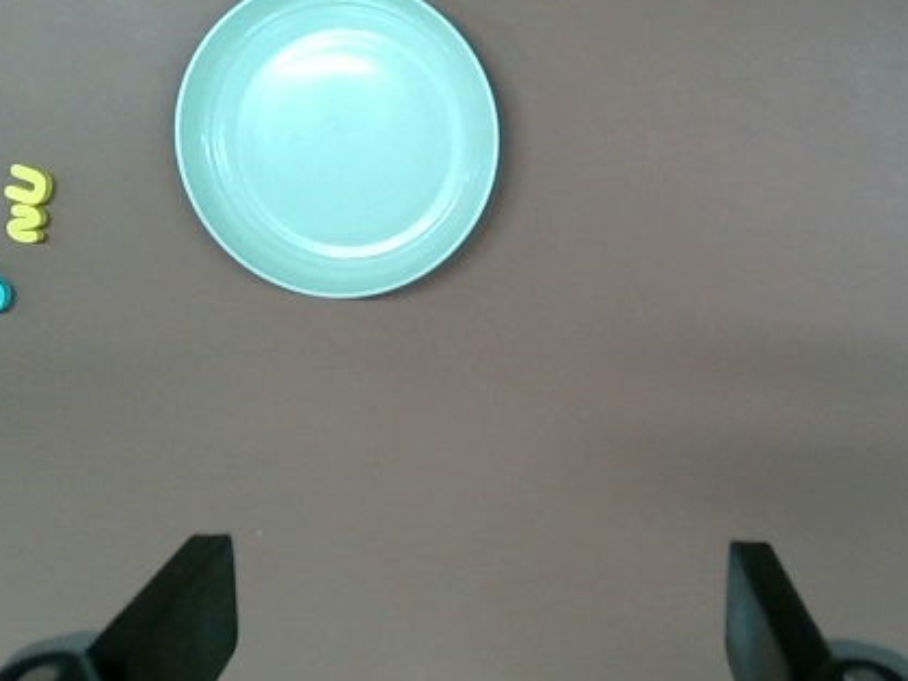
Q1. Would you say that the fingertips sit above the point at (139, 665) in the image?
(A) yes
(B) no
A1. (A) yes

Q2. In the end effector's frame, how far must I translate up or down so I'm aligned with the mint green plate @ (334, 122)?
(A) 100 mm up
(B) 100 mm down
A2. (A) 100 mm up

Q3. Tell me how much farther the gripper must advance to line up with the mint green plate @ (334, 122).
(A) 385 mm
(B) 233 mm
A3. (A) 385 mm

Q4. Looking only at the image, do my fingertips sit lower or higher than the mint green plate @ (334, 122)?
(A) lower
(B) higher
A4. (A) lower

